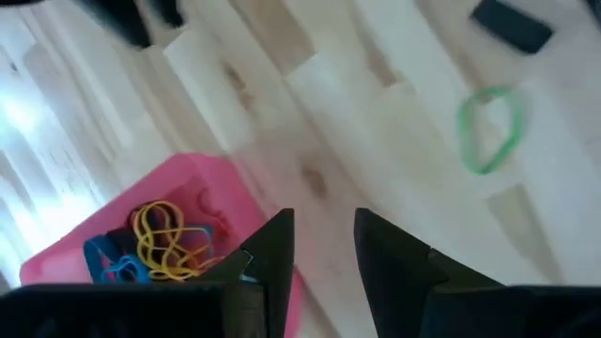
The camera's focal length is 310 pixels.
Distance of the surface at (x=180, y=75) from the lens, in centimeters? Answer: 31.3
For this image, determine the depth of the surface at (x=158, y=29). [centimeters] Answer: 31.3
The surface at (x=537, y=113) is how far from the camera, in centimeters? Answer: 23.7
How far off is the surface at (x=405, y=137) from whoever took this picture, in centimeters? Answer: 26.4
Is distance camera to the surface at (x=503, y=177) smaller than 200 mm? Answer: Nope
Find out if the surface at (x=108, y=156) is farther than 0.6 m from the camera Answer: Nope
